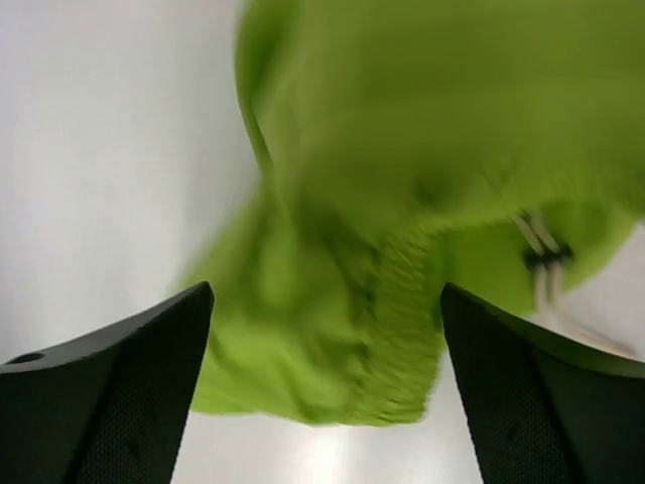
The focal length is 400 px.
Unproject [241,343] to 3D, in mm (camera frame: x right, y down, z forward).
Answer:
(-58, 70, 264)

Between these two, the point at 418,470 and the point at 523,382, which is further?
the point at 418,470

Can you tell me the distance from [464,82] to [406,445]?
30.7 centimetres

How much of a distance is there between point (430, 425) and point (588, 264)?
0.187m

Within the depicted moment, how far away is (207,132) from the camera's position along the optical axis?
31.2 cm

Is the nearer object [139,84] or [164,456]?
[164,456]

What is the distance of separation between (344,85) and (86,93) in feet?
0.773

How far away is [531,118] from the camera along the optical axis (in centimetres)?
23.3

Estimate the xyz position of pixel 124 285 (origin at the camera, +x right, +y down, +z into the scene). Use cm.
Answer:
(-19.3, 4.2, 36.6)

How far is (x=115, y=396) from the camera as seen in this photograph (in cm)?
8.1

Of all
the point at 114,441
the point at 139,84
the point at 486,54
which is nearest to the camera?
the point at 114,441

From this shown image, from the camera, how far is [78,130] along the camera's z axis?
336 mm

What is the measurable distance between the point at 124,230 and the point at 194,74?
15.4 cm

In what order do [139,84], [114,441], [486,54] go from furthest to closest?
[139,84] > [486,54] > [114,441]

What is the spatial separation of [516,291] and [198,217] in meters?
0.257

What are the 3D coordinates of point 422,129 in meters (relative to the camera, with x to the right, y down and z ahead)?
(0.060, -0.070, 0.238)

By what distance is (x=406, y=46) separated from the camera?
238mm

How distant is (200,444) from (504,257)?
0.354 metres

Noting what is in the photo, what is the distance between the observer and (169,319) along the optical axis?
10.4 cm

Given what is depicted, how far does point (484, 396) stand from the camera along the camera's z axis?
0.105 meters

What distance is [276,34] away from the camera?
0.262 meters

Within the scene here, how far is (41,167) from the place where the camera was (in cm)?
35.4

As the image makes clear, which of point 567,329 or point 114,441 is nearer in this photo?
point 114,441
